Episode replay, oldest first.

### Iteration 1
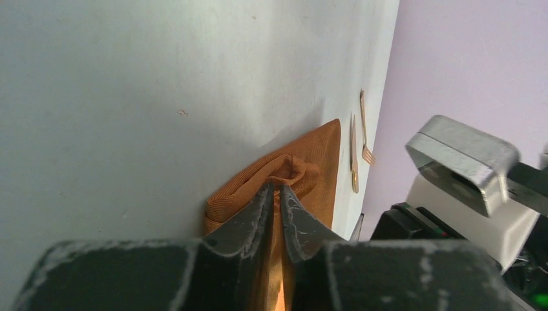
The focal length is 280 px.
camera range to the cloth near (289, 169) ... 0.167m
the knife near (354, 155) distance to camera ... 0.395m
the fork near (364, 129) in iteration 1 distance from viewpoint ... 0.436m
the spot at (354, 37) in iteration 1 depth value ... 0.272m

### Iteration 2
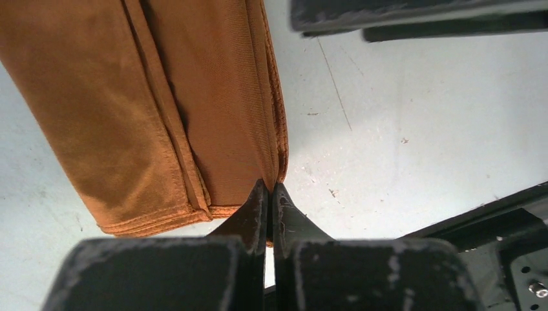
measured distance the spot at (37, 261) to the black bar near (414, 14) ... 0.298m
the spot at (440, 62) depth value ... 0.163m

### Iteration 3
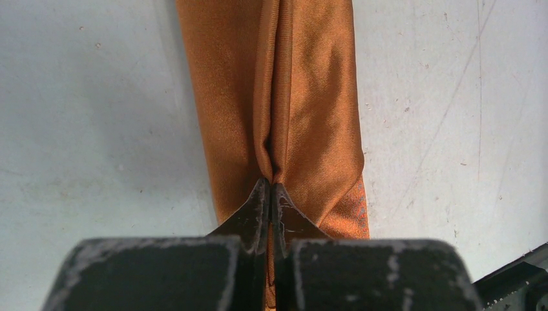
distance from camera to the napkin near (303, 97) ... 0.149m
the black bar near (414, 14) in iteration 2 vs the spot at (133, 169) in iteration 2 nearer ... the black bar near (414, 14) in iteration 2
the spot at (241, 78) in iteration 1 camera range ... 0.116m

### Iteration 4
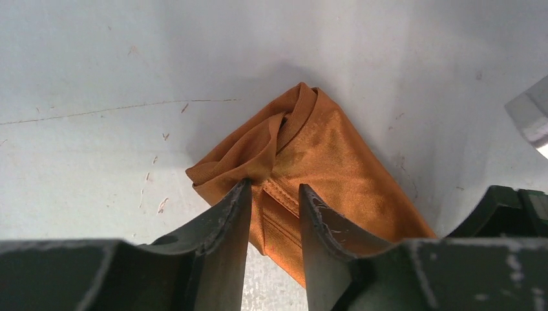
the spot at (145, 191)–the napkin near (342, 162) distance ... 0.118m
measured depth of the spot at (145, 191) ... 0.164m
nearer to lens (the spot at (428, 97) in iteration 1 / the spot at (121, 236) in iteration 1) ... the spot at (121, 236) in iteration 1
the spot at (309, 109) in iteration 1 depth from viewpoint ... 0.200m
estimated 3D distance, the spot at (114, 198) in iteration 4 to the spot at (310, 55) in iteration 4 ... 0.140m
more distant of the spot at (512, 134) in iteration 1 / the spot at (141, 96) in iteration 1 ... the spot at (512, 134) in iteration 1
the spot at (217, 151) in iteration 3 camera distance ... 0.138m
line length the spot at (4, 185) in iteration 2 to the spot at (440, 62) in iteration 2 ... 0.304m
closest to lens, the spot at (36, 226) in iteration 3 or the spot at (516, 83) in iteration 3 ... the spot at (36, 226) in iteration 3
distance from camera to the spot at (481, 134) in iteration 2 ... 0.178m
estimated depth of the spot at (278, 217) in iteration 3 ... 0.096m
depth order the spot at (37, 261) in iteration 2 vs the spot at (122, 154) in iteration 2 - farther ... the spot at (37, 261) in iteration 2
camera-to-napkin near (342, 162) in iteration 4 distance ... 0.164m
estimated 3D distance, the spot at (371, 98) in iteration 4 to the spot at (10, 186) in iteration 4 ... 0.211m
